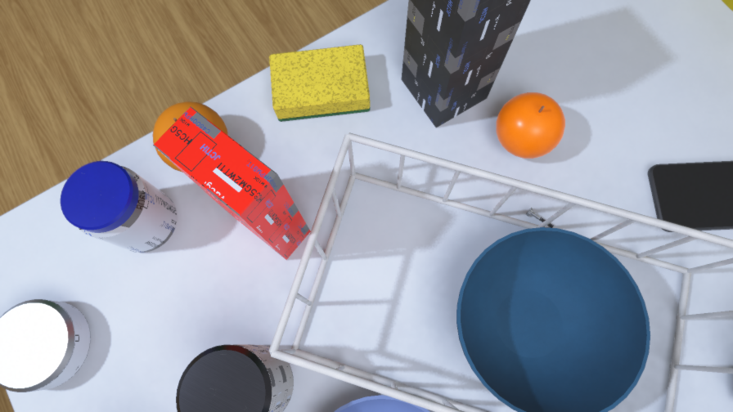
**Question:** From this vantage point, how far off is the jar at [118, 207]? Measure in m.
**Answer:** 0.422

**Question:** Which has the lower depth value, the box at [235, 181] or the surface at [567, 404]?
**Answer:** box at [235, 181]

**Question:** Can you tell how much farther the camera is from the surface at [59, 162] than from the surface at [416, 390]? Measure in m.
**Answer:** 0.955

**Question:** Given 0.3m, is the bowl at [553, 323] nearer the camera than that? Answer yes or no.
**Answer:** No.

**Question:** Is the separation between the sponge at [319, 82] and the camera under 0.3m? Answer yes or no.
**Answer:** No.

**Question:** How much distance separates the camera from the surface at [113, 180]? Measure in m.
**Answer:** 0.429

